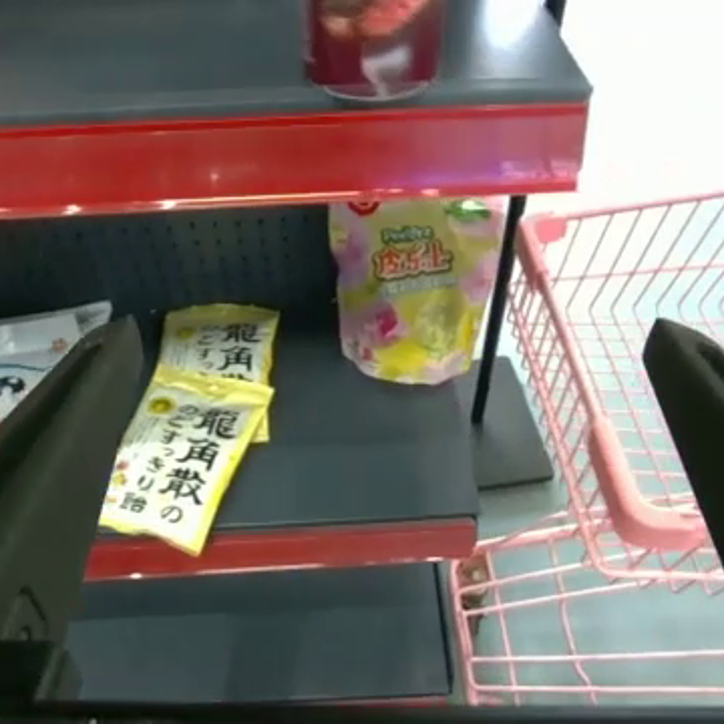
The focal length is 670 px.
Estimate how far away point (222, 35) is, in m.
0.342
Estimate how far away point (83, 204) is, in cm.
31.2
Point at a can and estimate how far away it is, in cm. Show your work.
Pixel: (375, 39)
Edges: (308, 51), (439, 51)
Apparent size = 439 - 308 = 131 px
True size ≈ 5.7 cm
Distance from the camera = focal length · true size / apparent size = 670 · 5.7 / 131 = 29.2 cm
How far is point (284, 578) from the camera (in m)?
0.998
